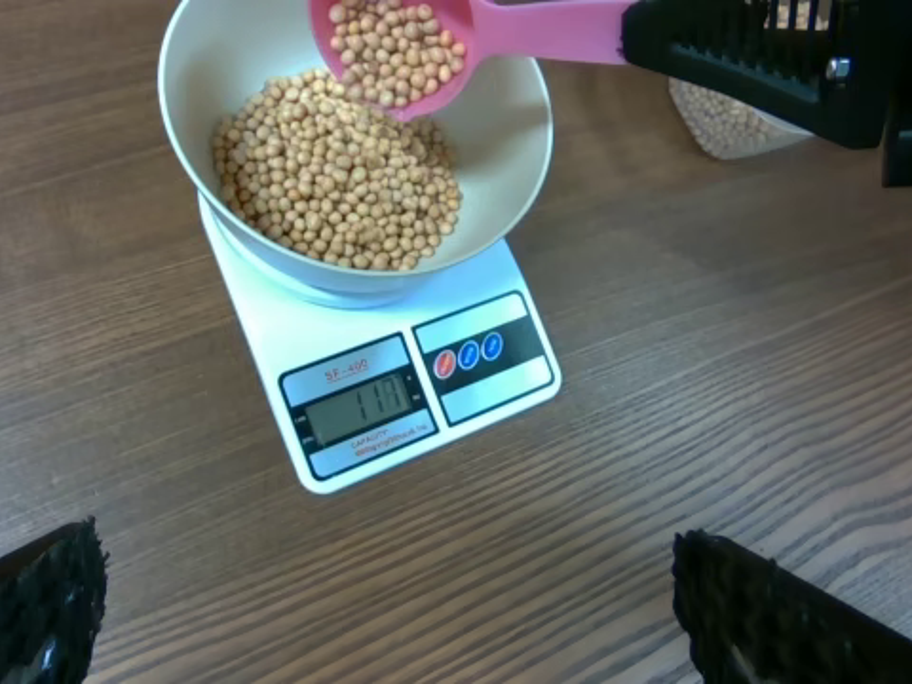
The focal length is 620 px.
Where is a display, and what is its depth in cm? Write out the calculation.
Pixel: (375, 399)
Edges: (312, 428), (405, 390)
Size in the image = sqrt((405 - 312)^2 + (428 - 390)^2) = 100 px
True size: about 5.1 cm
Distance from the camera = focal length * true size / size in the image = 620 * 5.1 / 100 = 31.6 cm
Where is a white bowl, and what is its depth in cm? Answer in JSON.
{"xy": [240, 40], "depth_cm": 28.7}
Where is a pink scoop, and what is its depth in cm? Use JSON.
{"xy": [531, 35], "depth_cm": 21.4}
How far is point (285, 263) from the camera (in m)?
0.24
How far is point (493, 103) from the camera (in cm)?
30.8
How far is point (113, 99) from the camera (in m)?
0.34
